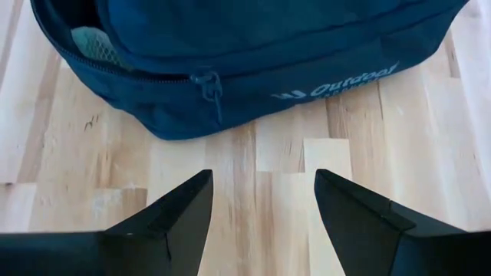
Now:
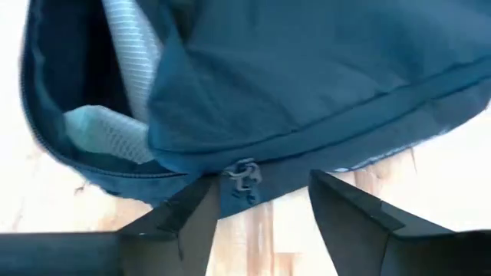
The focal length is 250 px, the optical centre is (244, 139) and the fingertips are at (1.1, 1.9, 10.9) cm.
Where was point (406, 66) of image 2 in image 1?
[359, 4]
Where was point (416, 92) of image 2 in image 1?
[366, 27]
